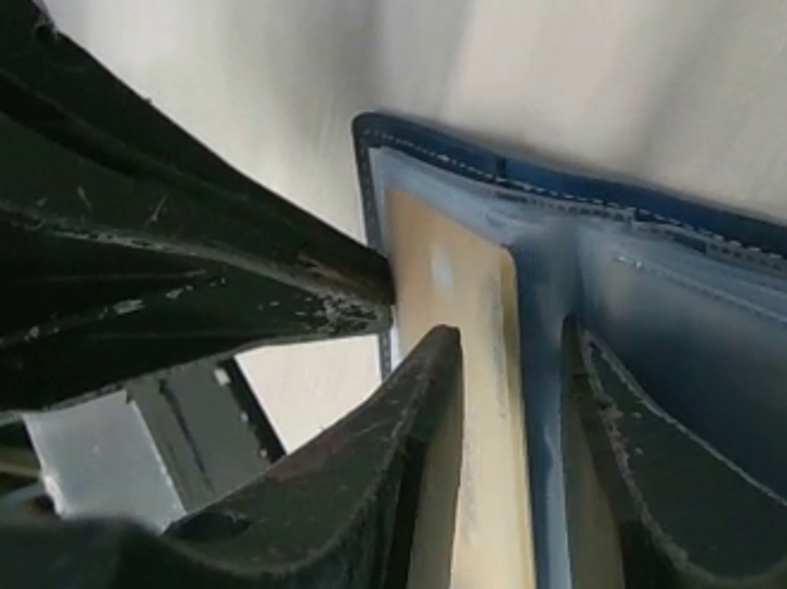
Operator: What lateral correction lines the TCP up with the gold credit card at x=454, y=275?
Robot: Left: 1.1 cm.
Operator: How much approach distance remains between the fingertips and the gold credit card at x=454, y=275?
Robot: 2.0 cm.
